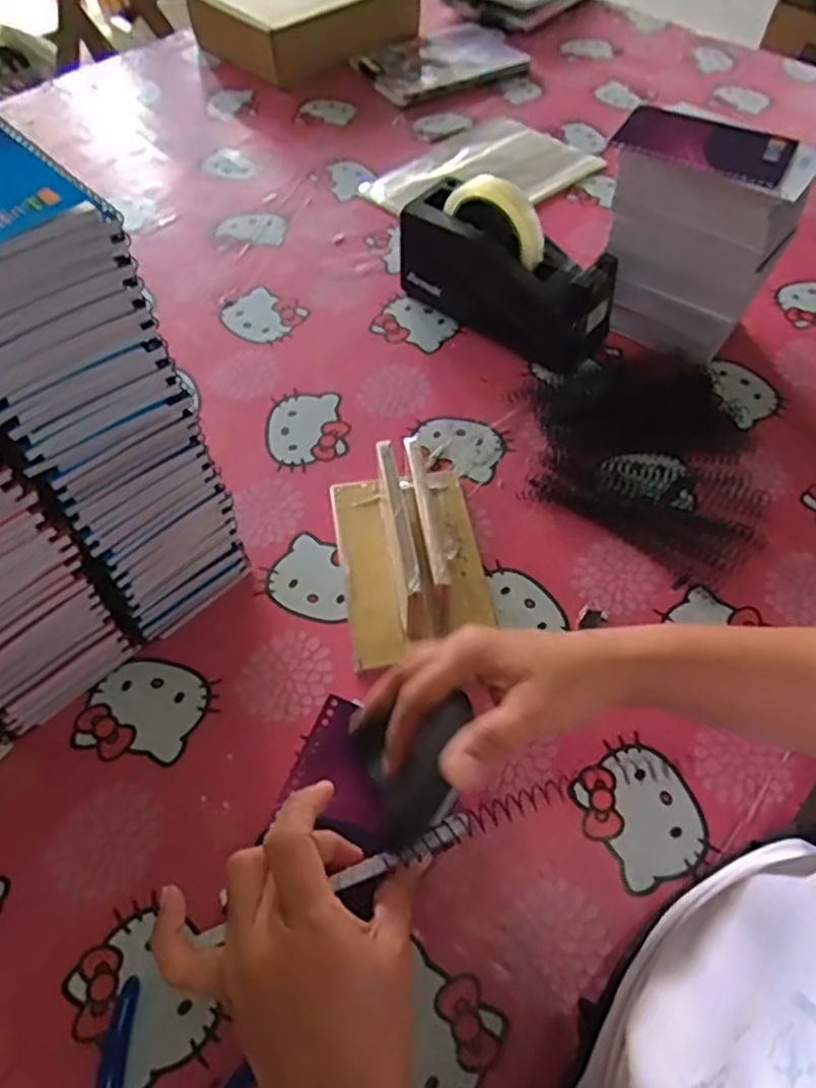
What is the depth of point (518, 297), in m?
0.61
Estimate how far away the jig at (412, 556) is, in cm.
51.3
